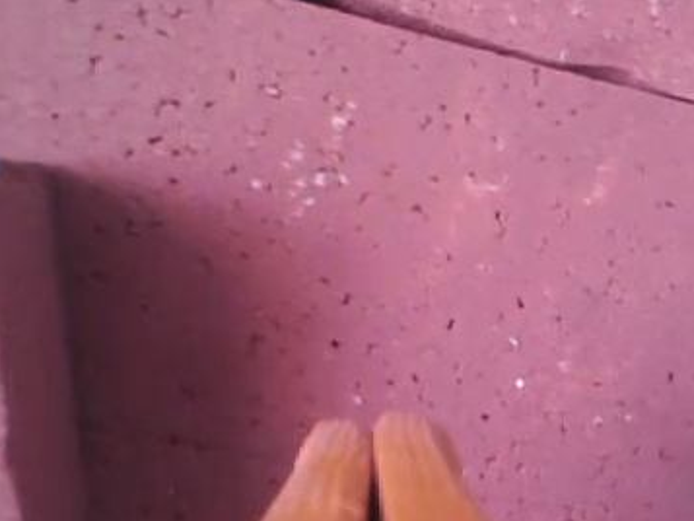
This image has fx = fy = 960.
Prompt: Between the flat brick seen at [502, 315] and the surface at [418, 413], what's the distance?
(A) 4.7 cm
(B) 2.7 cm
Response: B

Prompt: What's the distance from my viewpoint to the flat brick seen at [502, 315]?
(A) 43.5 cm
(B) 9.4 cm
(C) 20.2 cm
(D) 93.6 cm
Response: C

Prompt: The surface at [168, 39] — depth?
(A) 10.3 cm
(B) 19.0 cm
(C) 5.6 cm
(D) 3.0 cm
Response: B

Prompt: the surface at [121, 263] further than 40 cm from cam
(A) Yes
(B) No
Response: B

